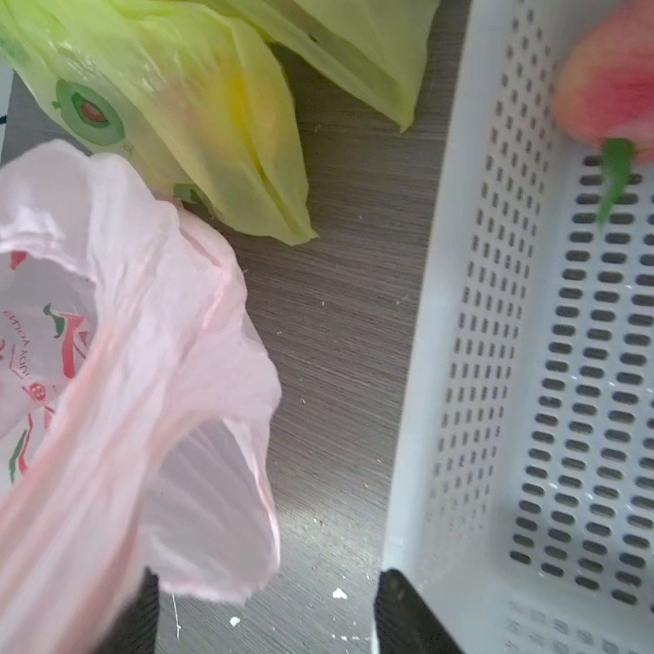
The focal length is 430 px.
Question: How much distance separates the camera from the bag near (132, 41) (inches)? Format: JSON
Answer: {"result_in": 8.4}

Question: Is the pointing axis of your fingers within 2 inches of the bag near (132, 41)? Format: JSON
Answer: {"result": false}

